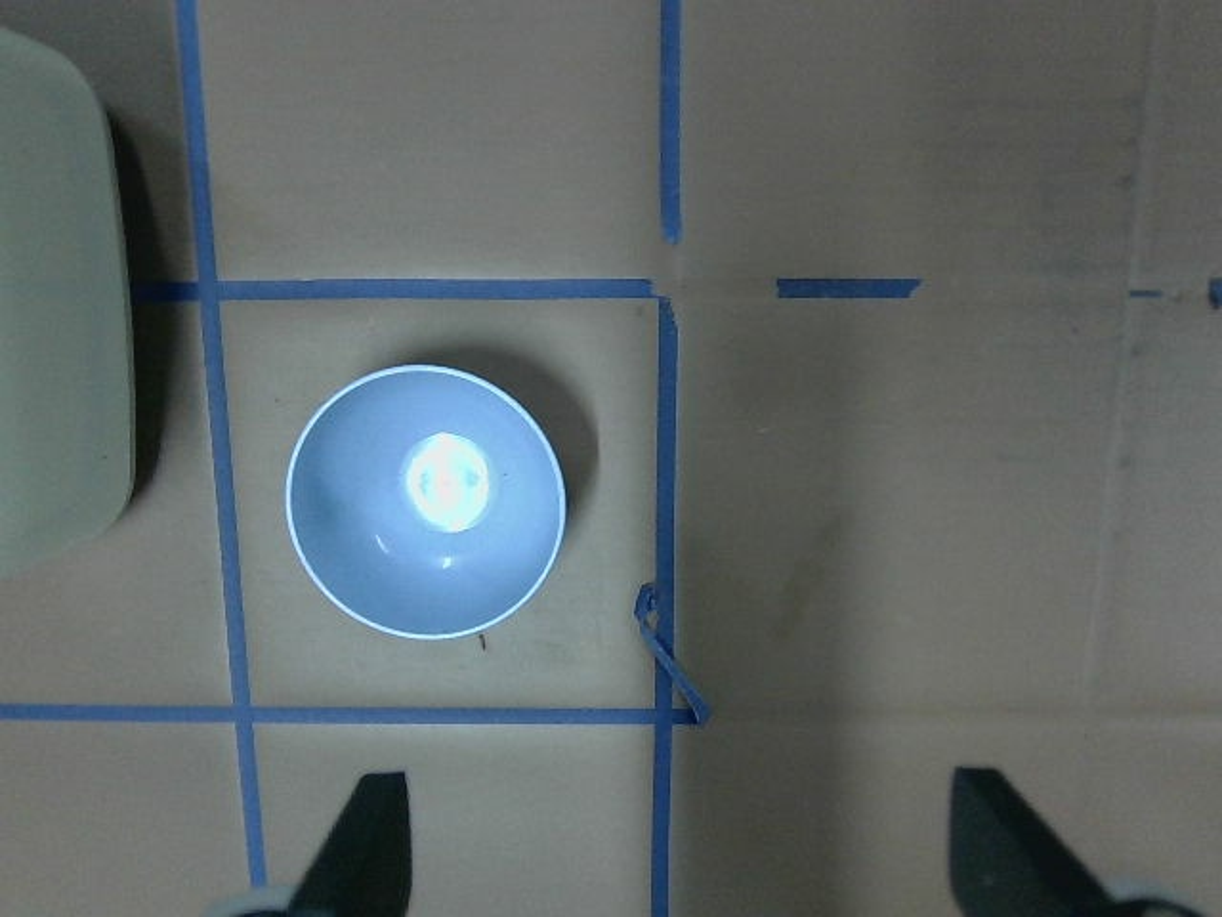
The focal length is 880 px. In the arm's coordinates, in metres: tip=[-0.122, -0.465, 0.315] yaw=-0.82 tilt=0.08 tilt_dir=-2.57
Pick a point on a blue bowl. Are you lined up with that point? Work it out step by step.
Blue bowl: at (426, 486)
Going straight down, the gripper lands at: (648, 457)
Gap right in the image ≈ -0.119 m
Gap up in the image ≈ -0.015 m
Image right, in the arm's axes = (cos(yaw), sin(yaw)) = (cos(-0.82), sin(-0.82)) = (0.682, -0.731)
Image up, in the arm's axes = (-sin(yaw), cos(yaw)) = (0.731, 0.682)
Move = gap right × image right + gap up × image up = -0.119 × (0.682, -0.731) + (-0.015) × (0.731, 0.682) = (-0.092, 0.077) m
Goal = tip + move = (-0.122, -0.465) + (-0.092, 0.077) = (-0.214, -0.388) m
Distance to move = √((-0.092)² + 0.077²) = 0.120 m
Lined up (within 0.02 m)? 0.120 ≥ 0.02, so no
